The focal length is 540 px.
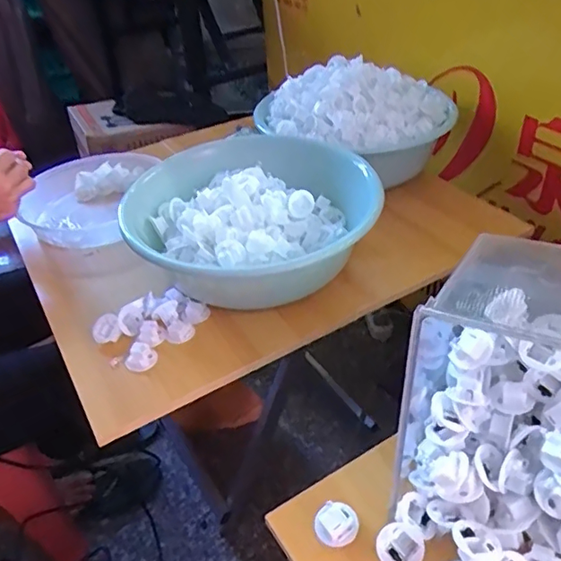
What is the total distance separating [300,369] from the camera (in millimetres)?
1230

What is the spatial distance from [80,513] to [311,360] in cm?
52.0

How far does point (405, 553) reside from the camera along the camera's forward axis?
389 mm

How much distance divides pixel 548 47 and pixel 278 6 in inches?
24.03

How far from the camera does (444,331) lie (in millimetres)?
439

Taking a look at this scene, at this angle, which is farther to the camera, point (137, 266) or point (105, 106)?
point (105, 106)

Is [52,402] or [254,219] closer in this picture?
[254,219]

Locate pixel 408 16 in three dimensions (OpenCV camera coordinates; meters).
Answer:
(0.283, -0.586, 1.204)

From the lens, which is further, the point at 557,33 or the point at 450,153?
the point at 557,33

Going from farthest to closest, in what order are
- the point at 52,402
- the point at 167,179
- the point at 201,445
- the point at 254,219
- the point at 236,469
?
the point at 201,445 > the point at 236,469 > the point at 52,402 > the point at 167,179 > the point at 254,219

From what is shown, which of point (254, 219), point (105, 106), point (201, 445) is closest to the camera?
point (254, 219)

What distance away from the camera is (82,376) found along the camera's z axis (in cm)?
56.7

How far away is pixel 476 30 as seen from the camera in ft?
3.982

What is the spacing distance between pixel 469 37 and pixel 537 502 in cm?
112.0

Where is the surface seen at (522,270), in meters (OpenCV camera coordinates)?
(0.189, -0.008, 0.422)

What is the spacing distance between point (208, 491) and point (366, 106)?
74.4 cm

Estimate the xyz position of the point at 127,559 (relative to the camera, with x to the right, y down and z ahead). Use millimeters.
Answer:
(-263, 481, 935)

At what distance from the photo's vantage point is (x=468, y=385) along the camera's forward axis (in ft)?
1.347

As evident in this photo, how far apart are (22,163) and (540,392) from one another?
0.674 m

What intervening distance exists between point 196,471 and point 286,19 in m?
1.014

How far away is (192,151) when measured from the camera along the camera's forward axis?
724 mm

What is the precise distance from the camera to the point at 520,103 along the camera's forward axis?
1257 millimetres

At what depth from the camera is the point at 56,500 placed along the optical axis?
83.8cm
